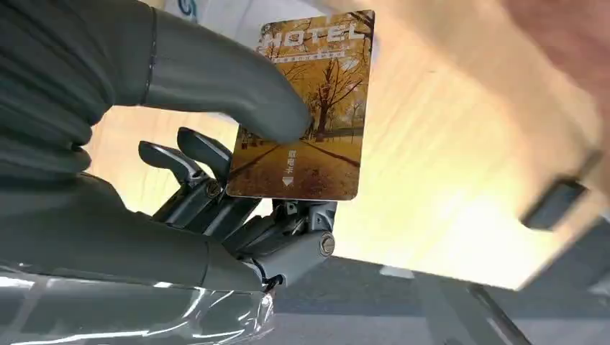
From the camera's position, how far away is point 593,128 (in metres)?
0.336

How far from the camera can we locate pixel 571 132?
1.080 ft

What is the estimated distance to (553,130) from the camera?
0.318 meters
